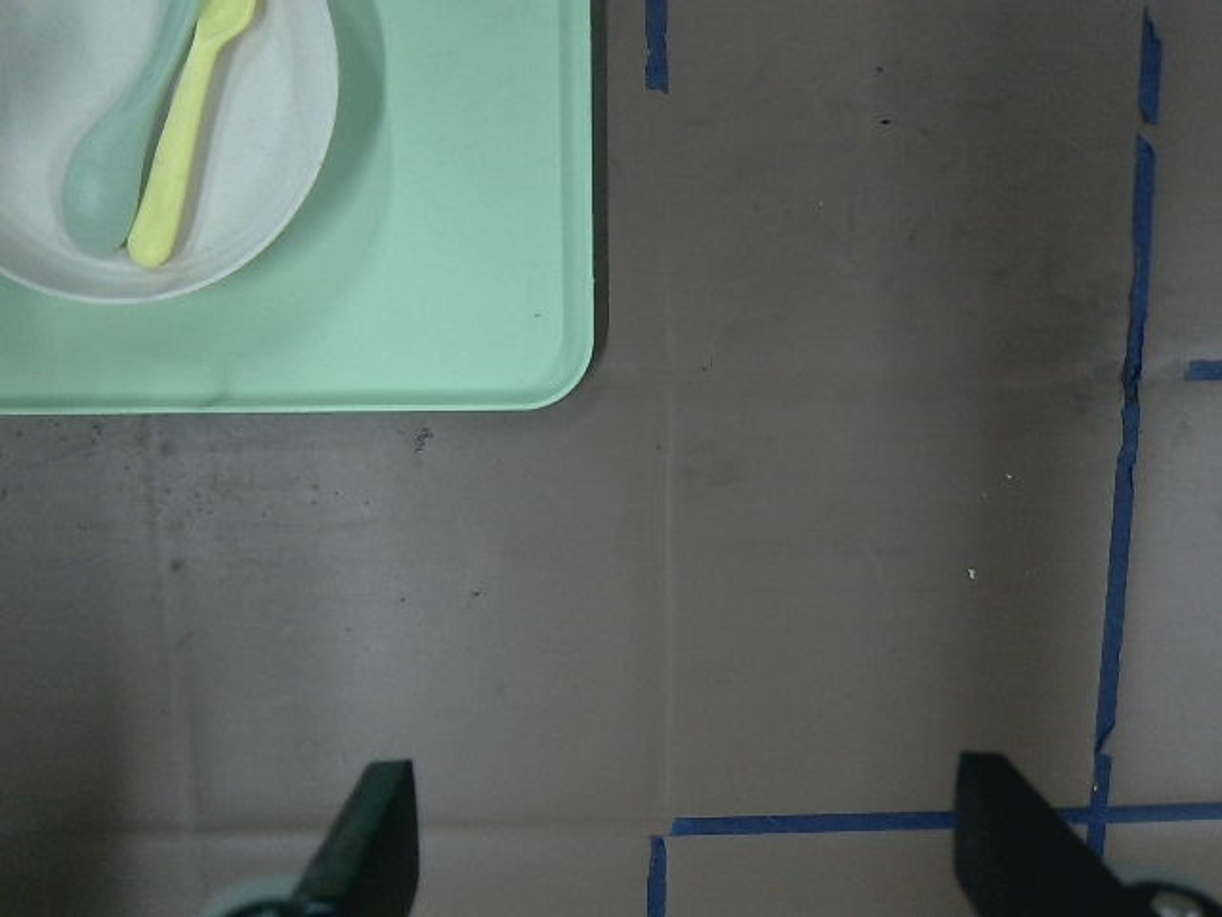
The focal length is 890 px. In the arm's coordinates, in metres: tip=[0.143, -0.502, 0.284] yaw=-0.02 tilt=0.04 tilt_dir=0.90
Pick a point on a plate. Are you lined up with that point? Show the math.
Plate: pixel (69, 52)
Where the gripper would land: (625, 530)
Gap right in the image: about -0.252 m
Gap up in the image: about 0.230 m
Image right, in the arm's axes = (cos(yaw), sin(yaw)) = (cos(-0.02), sin(-0.02)) = (1.000, -0.020)
Image up, in the arm's axes = (-sin(yaw), cos(yaw)) = (0.020, 1.000)
Move = gap right * image right + gap up * image up = -0.252 * (1.000, -0.020) + 0.230 * (0.020, 1.000) = (-0.247, 0.235) m
Target = tip + move = (0.143, -0.502) + (-0.247, 0.235) = (-0.104, -0.267) m
Length of the move = sqrt((-0.247)^2 + 0.235^2) = 0.341 m
Lined up (within 0.02 m)? 0.341 >= 0.02, so no
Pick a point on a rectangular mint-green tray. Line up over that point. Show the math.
Rectangular mint-green tray: pixel (426, 285)
Where the gripper would land: (625, 530)
Gap right in the image: about -0.093 m
Gap up in the image: about 0.122 m
Image right, in the arm's axes = (cos(yaw), sin(yaw)) = (cos(-0.02), sin(-0.02)) = (1.000, -0.020)
Image up, in the arm's axes = (-sin(yaw), cos(yaw)) = (0.020, 1.000)
Move = gap right * image right + gap up * image up = -0.093 * (1.000, -0.020) + 0.122 * (0.020, 1.000) = (-0.091, 0.124) m
Target = tip + move = (0.143, -0.502) + (-0.091, 0.124) = (0.052, -0.378) m
Length of the move = sqrt((-0.091)^2 + 0.124^2) = 0.154 m
Already lined up (within 0.02 m)? 0.154 >= 0.02, so no
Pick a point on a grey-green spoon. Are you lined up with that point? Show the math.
Grey-green spoon: pixel (104, 176)
Where the gripper would land: (625, 530)
Gap right in the image: about -0.239 m
Gap up in the image: about 0.173 m
Image right, in the arm's axes = (cos(yaw), sin(yaw)) = (cos(-0.02), sin(-0.02)) = (1.000, -0.020)
Image up, in the arm's axes = (-sin(yaw), cos(yaw)) = (0.020, 1.000)
Move = gap right * image right + gap up * image up = -0.239 * (1.000, -0.020) + 0.173 * (0.020, 1.000) = (-0.236, 0.178) m
Target = tip + move = (0.143, -0.502) + (-0.236, 0.178) = (-0.093, -0.324) m
Length of the move = sqrt((-0.236)^2 + 0.178^2) = 0.296 m
Lined up (within 0.02 m)? 0.296 >= 0.02, so no
